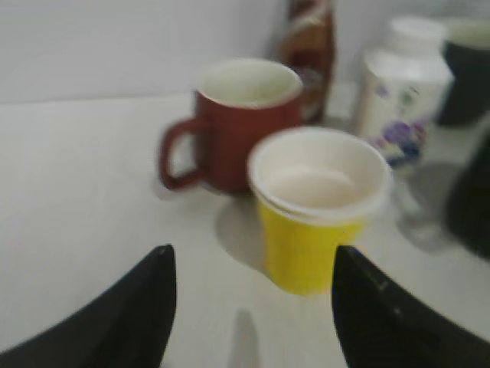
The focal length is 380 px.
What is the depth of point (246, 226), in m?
0.274
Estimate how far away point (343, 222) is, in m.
0.179
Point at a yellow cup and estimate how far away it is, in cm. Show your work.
Pixel: (320, 180)
Edge pixels: (266, 259), (346, 133)
Apparent size = sqrt((346 - 266)^2 + (259 - 133)^2) = 149 px
Real size ≈ 9.0 cm
Distance = focal length * real size / apparent size = 380 * 9.0 / 149 = 23.0 cm
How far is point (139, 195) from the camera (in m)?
0.300
